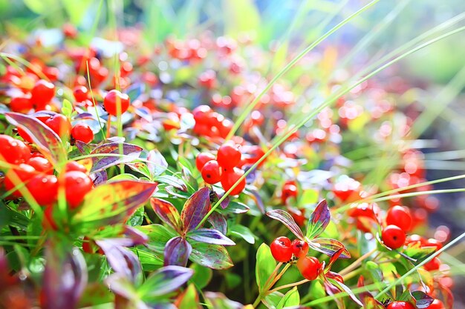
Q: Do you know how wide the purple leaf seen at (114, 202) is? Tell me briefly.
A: It measures about 1.0 cm.
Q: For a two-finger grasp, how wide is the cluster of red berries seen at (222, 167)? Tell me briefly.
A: Best guess: 1.6 cm.
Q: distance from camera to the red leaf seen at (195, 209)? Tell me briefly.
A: I'd say 17.4 cm.
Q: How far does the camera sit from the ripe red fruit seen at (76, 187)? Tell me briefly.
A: Estimated at 14.8 cm.
